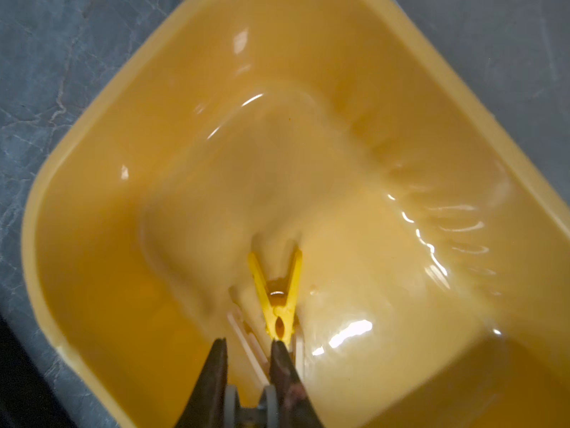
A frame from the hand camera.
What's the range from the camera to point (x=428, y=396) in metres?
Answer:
0.158 m
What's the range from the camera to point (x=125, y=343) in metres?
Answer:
0.103 m
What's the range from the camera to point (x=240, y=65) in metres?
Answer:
0.113 m
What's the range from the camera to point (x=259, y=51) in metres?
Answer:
0.111 m
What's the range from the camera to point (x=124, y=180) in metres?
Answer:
0.111 m
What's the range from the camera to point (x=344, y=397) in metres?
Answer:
0.155 m
